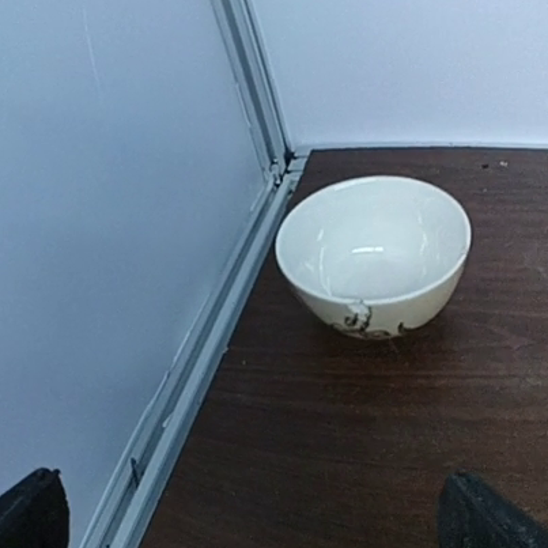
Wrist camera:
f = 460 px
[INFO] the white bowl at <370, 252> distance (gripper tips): 238 mm
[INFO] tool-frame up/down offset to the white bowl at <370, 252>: 31 mm down
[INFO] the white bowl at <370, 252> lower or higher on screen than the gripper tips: higher
